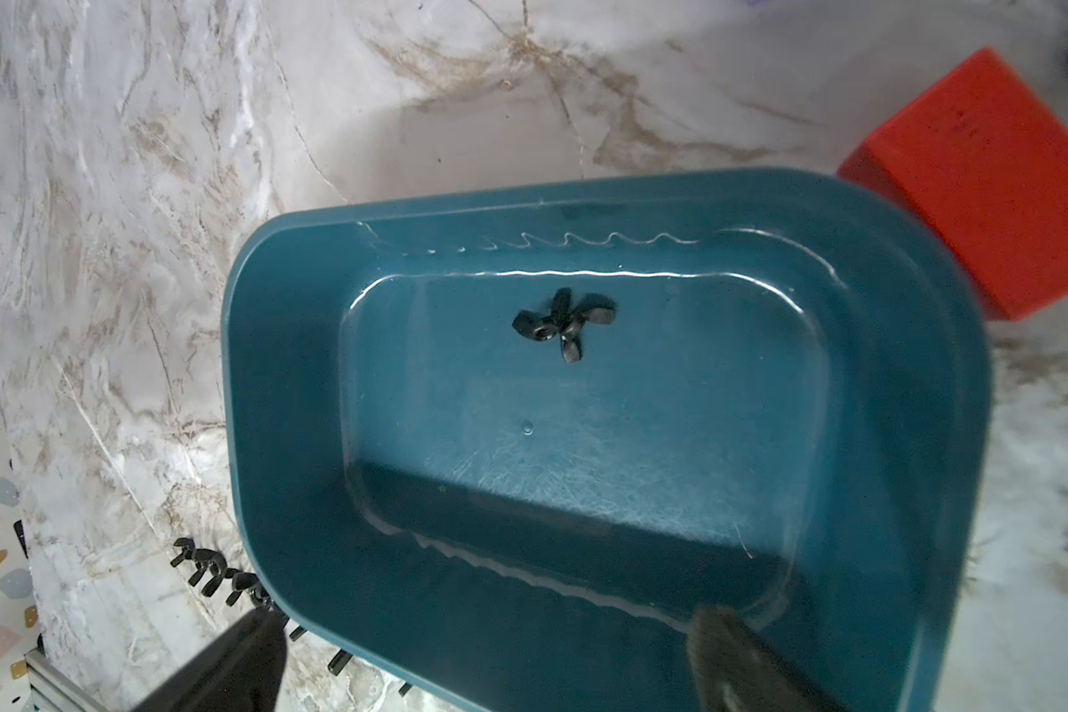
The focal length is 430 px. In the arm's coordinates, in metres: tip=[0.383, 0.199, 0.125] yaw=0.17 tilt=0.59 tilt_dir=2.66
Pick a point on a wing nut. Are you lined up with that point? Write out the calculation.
Wing nut: at (563, 323)
Where the gripper would land: (605, 483)
Gap right in the image: about -0.018 m
Gap up in the image: about 0.064 m
Image right, in the arm's axes = (cos(yaw), sin(yaw)) = (cos(0.17), sin(0.17)) = (0.986, 0.169)
Image up, in the arm's axes = (-sin(yaw), cos(yaw)) = (-0.169, 0.986)
Move = gap right * image right + gap up * image up = -0.018 * (0.986, 0.169) + 0.064 * (-0.169, 0.986) = (-0.029, 0.060) m
Target = tip + move = (0.383, 0.199) + (-0.029, 0.060) = (0.354, 0.259) m
Length of the move = sqrt((-0.029)^2 + 0.060^2) = 0.067 m
Lined up (within 0.02 m)? 0.067 >= 0.02, so no
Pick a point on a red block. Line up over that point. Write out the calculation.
Red block: at (982, 180)
Where the gripper would land: (605, 483)
Gap right in the image: about 0.096 m
Gap up in the image: about 0.096 m
Image right, in the arm's axes = (cos(yaw), sin(yaw)) = (cos(0.17), sin(0.17)) = (0.986, 0.169)
Image up, in the arm's axes = (-sin(yaw), cos(yaw)) = (-0.169, 0.986)
Move = gap right * image right + gap up * image up = 0.096 * (0.986, 0.169) + 0.096 * (-0.169, 0.986) = (0.078, 0.111) m
Target = tip + move = (0.383, 0.199) + (0.078, 0.111) = (0.461, 0.310) m
Length of the move = sqrt(0.078^2 + 0.111^2) = 0.136 m
Lined up already (within 0.02 m)? 0.136 >= 0.02, so no
